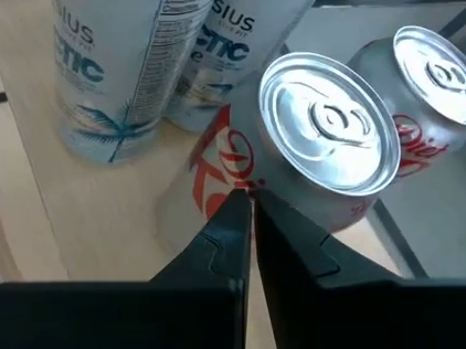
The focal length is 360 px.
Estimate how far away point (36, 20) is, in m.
0.236
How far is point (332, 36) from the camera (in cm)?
206.4
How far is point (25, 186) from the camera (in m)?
0.324
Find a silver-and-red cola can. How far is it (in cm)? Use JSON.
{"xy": [424, 78], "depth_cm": 15.3}
